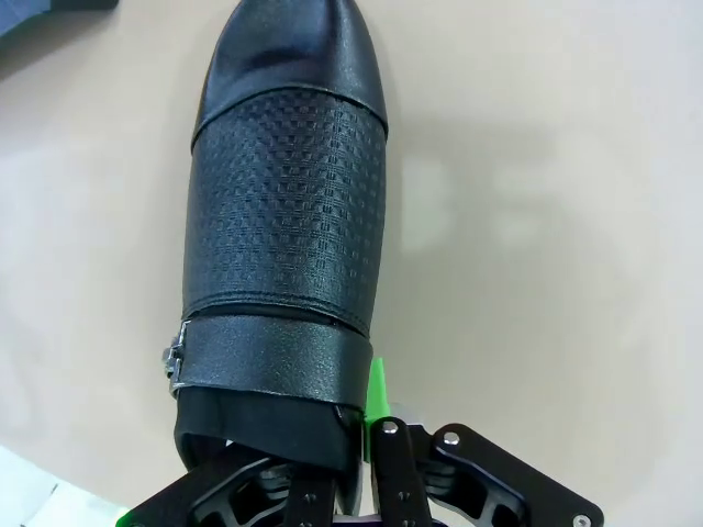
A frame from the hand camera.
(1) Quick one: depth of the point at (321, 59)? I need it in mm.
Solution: 113mm
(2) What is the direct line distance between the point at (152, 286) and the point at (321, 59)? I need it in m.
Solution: 0.172m
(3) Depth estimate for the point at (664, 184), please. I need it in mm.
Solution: 162mm
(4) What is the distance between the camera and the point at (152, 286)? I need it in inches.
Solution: 8.7in
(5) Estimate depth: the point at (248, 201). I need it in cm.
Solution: 10.8cm
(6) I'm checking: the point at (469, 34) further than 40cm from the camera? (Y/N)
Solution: N
